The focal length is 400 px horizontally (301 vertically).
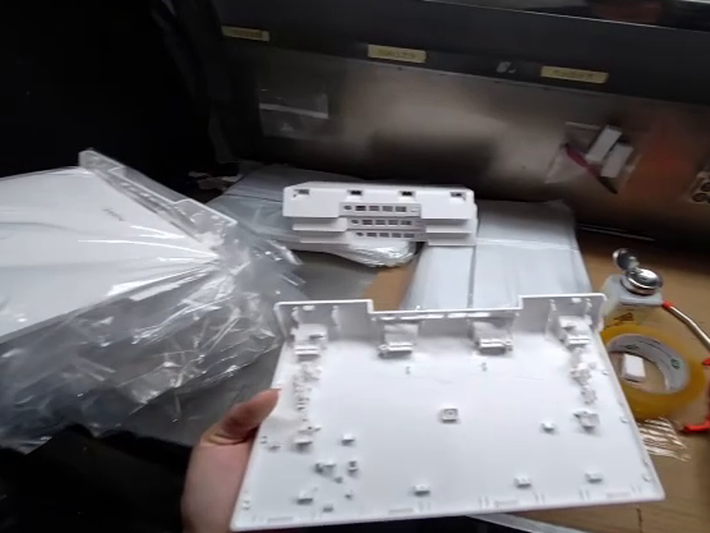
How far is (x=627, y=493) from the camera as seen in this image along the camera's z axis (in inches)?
7.74

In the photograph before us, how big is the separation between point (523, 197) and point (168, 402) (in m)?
0.552

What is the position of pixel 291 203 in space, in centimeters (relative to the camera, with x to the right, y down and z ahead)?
(-7.0, -10.0, 50.9)

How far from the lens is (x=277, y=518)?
0.763ft

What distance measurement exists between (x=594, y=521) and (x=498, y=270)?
319mm

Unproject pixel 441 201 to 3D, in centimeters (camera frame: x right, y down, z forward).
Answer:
(10.8, -10.7, 48.4)

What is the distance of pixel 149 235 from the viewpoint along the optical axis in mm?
359

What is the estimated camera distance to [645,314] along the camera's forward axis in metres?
0.390

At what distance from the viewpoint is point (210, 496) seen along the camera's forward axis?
24.5cm

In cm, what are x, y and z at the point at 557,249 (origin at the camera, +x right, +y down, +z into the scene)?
(27.2, -3.0, 49.4)

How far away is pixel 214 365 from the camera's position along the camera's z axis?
16.53 inches

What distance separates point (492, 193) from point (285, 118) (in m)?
0.354

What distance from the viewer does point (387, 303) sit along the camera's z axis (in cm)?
51.4

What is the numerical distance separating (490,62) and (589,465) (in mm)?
560

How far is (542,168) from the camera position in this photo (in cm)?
56.1

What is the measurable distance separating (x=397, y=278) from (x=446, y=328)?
254mm

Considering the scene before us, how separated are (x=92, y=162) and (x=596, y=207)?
62.6 centimetres

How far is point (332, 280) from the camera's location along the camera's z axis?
58.2 cm
